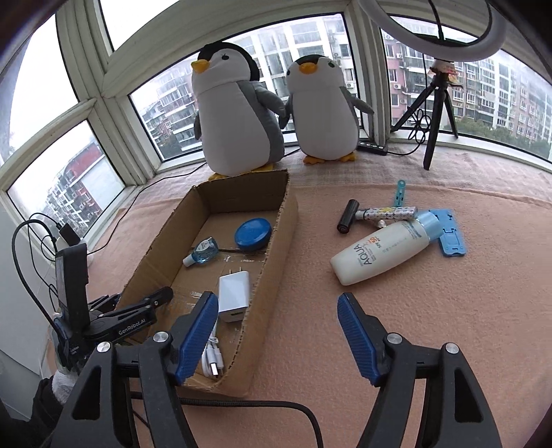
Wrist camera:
Give me the range from the camera to the spot at (267, 322). I need it in inches. Round it. Answer in JSON.
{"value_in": 8}

Ranking the spot at (357, 77) and the spot at (421, 230) by distance from the camera, which comes out farther? Answer in JSON.
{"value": "spot at (357, 77)"}

What depth would a depth sensor at the camera report for the spot at (377, 179) in inches? Round it. Answer in JSON.
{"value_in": 13}

